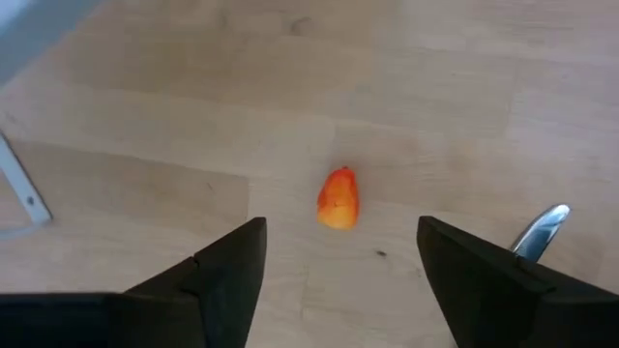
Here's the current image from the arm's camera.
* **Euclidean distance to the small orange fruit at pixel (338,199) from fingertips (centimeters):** 6.8
